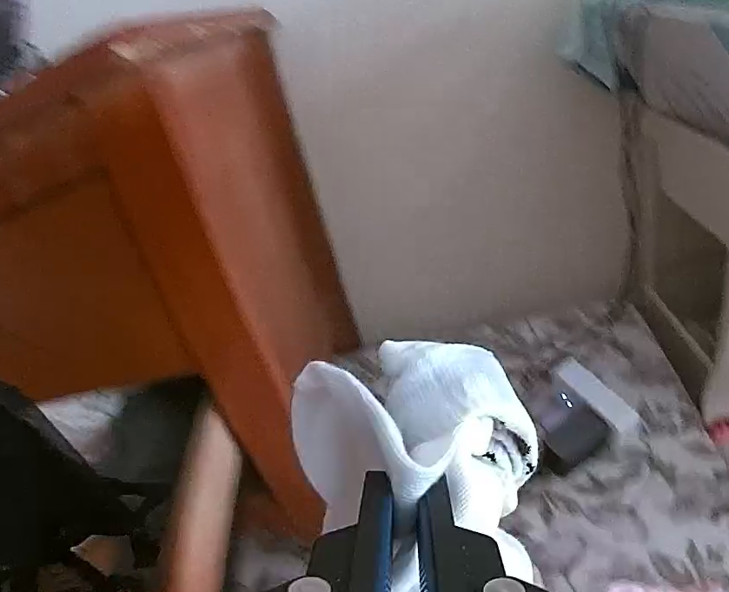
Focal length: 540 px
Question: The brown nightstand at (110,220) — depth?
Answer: 28.8cm

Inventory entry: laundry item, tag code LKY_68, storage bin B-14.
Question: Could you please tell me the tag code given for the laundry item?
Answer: The tag code for the laundry item is LKY_68.

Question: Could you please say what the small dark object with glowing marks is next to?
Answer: It is next to a pale, elongated block on the floor.

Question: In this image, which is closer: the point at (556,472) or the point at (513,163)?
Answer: the point at (556,472)

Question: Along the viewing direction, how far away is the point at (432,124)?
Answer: 62.6cm

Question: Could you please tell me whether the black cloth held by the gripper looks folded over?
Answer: The cloth held by the gripper is actually white, not black, and it does look folded over.

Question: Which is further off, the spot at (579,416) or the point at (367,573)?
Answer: the spot at (579,416)

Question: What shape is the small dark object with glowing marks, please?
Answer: Roughly box-shaped

